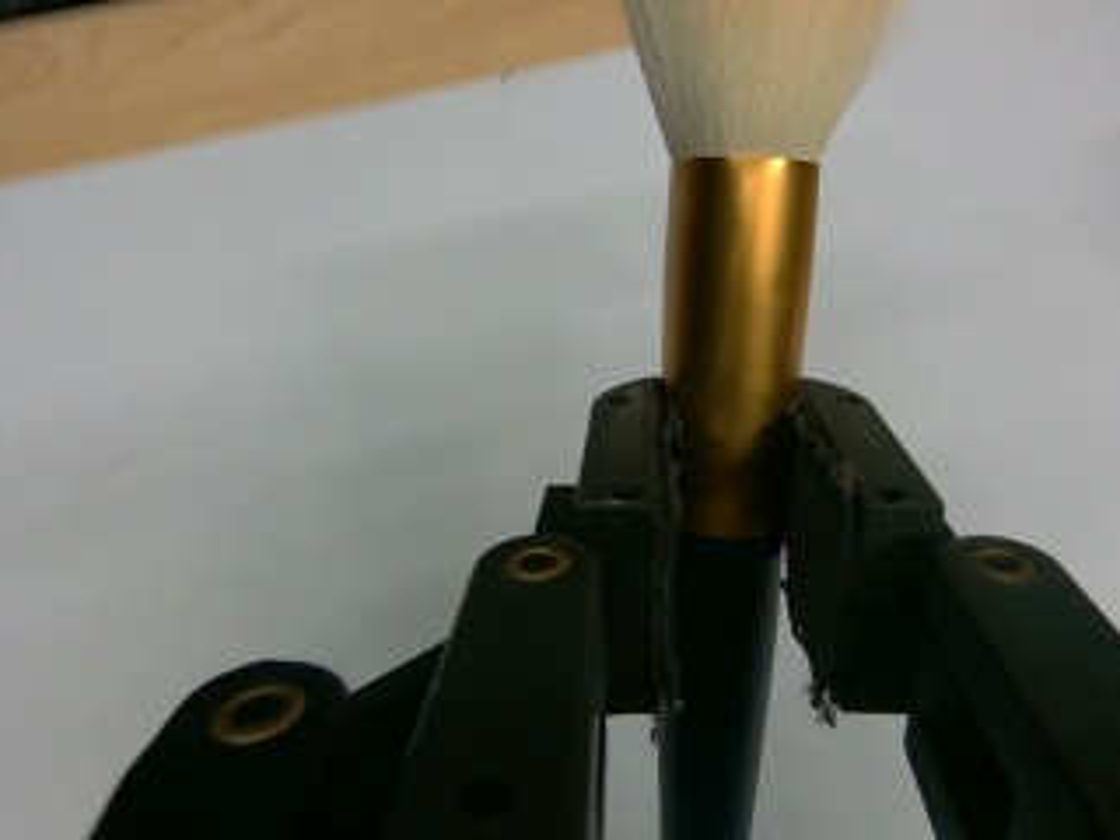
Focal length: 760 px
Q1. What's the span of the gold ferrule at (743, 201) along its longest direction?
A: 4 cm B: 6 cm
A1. A

